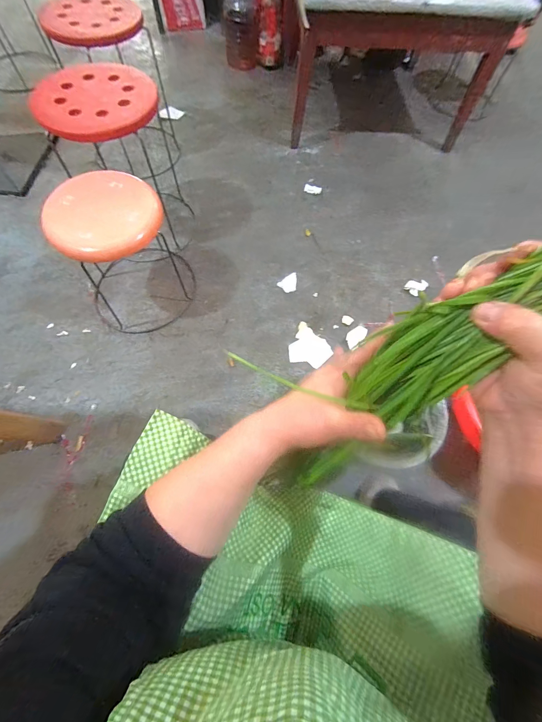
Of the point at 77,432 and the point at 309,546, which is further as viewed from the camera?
the point at 77,432

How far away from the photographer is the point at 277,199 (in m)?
1.248

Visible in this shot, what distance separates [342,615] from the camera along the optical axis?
37.2 cm

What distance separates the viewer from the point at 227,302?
1045mm

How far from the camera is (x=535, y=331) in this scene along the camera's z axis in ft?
0.597

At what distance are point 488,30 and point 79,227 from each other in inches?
59.96

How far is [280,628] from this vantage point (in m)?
0.399

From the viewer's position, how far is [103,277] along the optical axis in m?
1.039

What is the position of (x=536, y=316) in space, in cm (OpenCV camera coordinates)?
(16.1, -2.7, 18.3)

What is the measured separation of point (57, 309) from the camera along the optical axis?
3.219 feet

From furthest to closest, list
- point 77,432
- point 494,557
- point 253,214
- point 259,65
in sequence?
point 259,65 > point 253,214 > point 77,432 > point 494,557

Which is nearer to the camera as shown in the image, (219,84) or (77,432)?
(77,432)

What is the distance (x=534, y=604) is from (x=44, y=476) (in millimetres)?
1029

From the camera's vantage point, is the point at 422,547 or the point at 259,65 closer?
the point at 422,547

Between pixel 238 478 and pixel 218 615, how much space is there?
0.169 m

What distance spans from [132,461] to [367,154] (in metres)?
1.589

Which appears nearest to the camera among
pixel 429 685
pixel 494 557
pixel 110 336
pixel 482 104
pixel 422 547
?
pixel 494 557

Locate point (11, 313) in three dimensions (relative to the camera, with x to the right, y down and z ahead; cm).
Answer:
(-83.5, -15.5, 96.7)

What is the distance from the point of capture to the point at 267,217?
120.2 cm

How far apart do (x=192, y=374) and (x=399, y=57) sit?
213.8cm

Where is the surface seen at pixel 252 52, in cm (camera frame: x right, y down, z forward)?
(-9.8, -165.8, 161.2)

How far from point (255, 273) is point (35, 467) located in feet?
2.927

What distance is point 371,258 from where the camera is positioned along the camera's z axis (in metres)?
1.136
